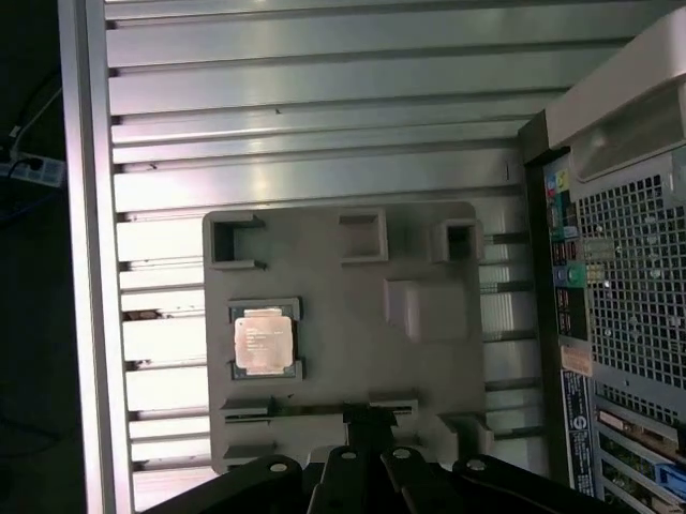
Operator: Find the depth of the cpu near (x=262, y=341).
(A) 6 inches
(B) 13 inches
(C) 27 inches
Robot: B
Operator: Of point (x=60, y=121) and point (x=647, y=118), which lies nearer to the camera?
(A) point (x=60, y=121)
(B) point (x=647, y=118)
Robot: B
Operator: the depth at point (x=613, y=31)?
(A) 8 inches
(B) 14 inches
(C) 4 inches
Robot: B
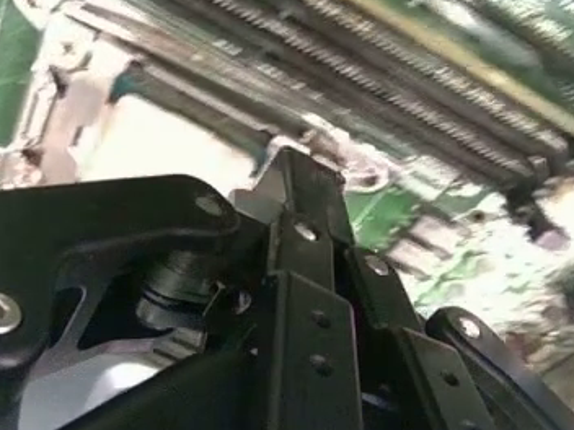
Operator: Find the depth of the cpu near (x=157, y=150).
(A) 7 inches
(B) 12 inches
Robot: A
Operator: Of point (x=7, y=5) and point (x=553, y=308), which lies nearer to the camera?
(A) point (x=7, y=5)
(B) point (x=553, y=308)
Robot: A
Operator: the depth at point (x=543, y=329)?
(A) 5 inches
(B) 8 inches
(C) 12 inches
Robot: B
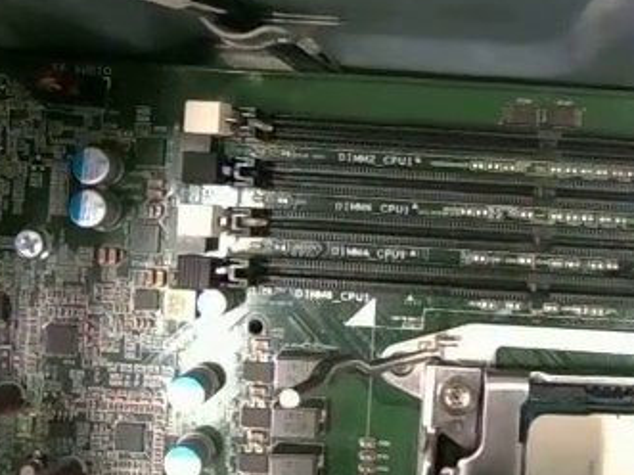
Operator: Find the depth of point (x=27, y=121).
(A) 10 inches
(B) 7 inches
Robot: B
Operator: the depth at point (x=345, y=420)?
(A) 7 inches
(B) 11 inches
Robot: A
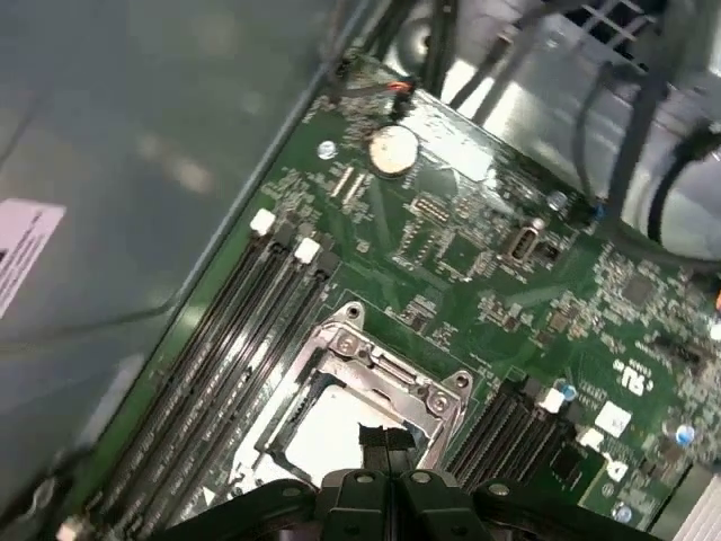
Operator: Find the depth of point (x=362, y=41).
(A) 3 inches
(B) 5 inches
(C) 8 inches
(D) 1 inch
Robot: C
Operator: the depth at the cpu near (x=321, y=433)?
(A) 14 inches
(B) 4 inches
(C) 7 inches
Robot: C
